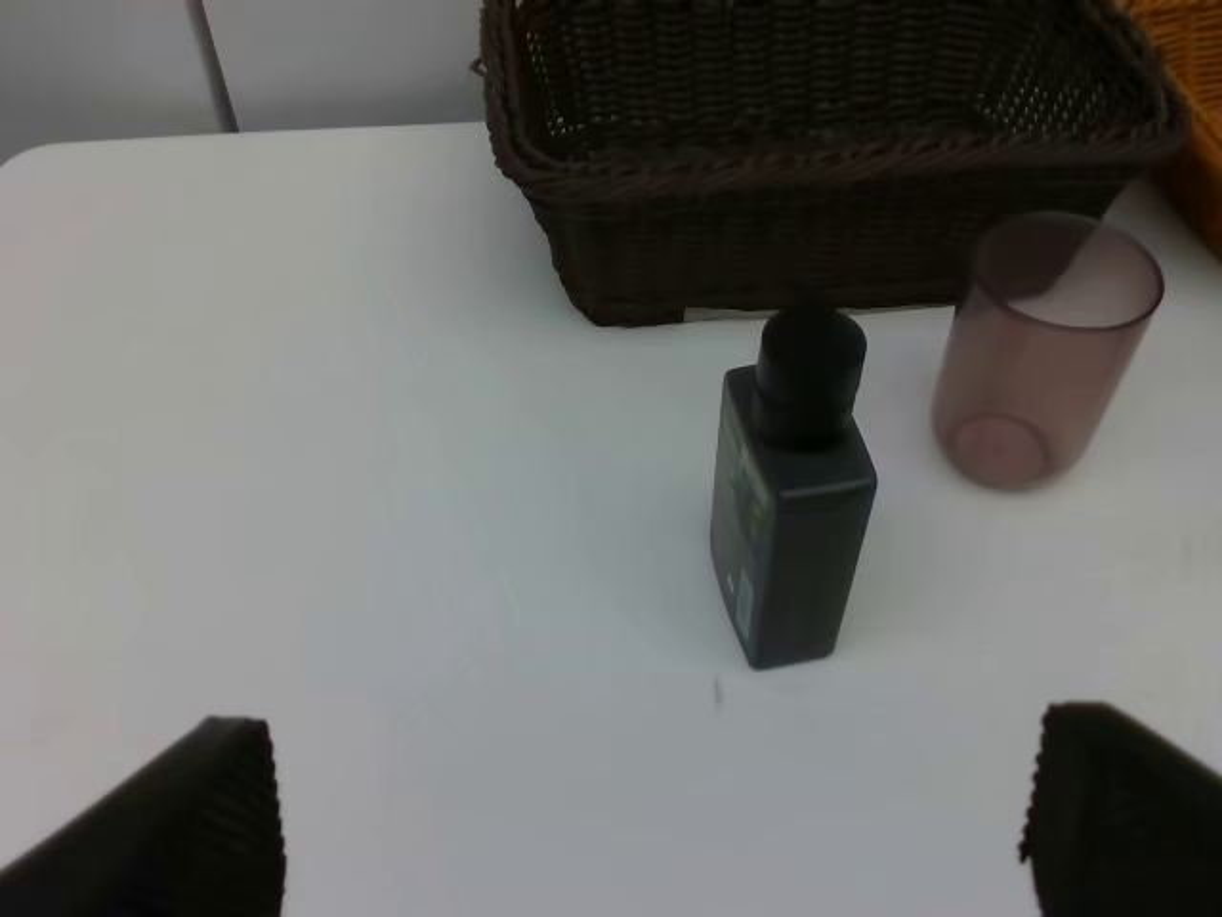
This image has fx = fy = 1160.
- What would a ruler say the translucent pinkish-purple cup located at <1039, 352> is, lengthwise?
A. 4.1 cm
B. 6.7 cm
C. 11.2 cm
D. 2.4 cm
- C
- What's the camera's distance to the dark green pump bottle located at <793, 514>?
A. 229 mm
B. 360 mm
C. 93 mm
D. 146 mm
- B
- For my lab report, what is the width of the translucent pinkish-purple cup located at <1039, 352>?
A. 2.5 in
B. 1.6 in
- A
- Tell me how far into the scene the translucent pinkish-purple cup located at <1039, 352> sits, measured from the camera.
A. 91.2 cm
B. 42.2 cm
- B
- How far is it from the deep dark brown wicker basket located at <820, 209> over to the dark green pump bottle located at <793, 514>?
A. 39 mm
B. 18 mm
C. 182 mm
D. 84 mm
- C
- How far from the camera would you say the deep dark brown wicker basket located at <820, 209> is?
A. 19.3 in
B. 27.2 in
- A
